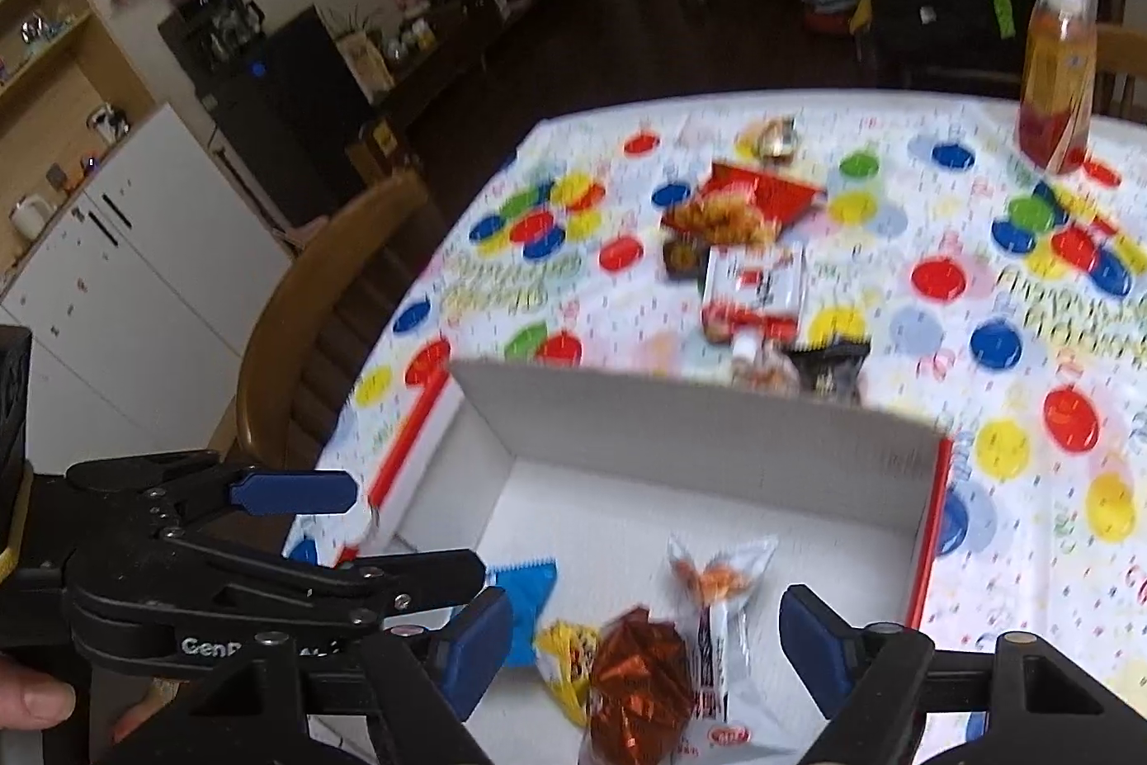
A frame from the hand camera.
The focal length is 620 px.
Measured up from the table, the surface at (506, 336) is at 0.000 m.
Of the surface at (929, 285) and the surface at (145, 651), the surface at (929, 285) is lower.
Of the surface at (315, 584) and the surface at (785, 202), the surface at (315, 584) is higher.
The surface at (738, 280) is 0.027 m above the table.
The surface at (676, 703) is 0.043 m above the table.
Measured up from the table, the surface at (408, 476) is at 0.092 m.
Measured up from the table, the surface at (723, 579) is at 0.051 m.
